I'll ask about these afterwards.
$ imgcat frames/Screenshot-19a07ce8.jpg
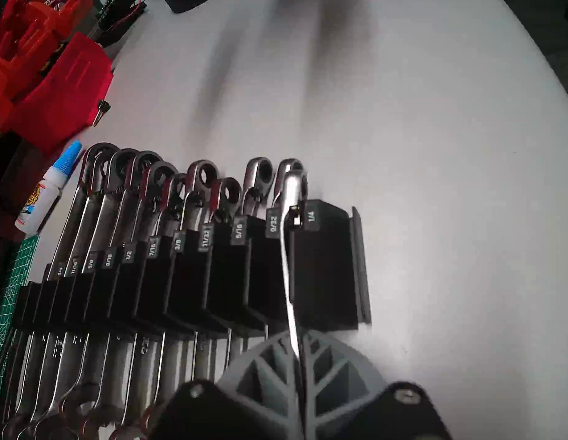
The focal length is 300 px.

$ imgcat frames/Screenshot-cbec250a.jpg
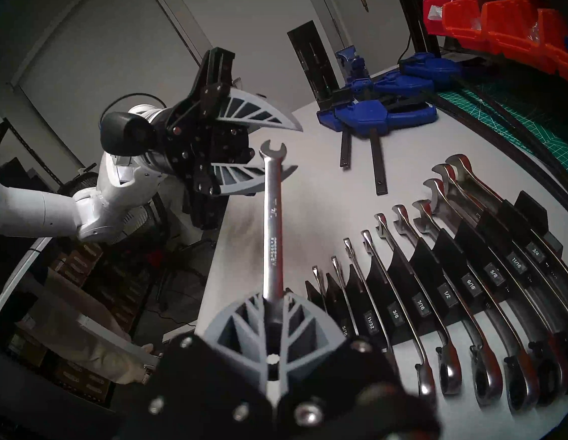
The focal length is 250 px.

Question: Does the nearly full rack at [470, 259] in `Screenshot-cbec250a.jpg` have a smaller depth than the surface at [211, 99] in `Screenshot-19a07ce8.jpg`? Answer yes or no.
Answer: Yes.

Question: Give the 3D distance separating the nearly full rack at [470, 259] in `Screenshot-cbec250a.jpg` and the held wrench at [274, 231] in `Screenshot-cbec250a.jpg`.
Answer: 14.4 cm.

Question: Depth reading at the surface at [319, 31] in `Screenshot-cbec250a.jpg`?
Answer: 181.1 cm.

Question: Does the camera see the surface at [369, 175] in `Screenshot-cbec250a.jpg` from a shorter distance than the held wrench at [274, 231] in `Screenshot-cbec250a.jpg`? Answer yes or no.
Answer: No.

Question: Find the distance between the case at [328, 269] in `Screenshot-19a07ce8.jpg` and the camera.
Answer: 12.1 cm.

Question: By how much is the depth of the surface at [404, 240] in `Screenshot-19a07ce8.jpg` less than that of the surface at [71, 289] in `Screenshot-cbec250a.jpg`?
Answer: 103.5 cm.

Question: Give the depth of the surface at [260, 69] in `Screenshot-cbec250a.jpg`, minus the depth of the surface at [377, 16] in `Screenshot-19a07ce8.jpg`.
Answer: 173.7 cm.

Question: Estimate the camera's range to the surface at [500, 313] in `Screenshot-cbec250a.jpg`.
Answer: 13.1 cm.

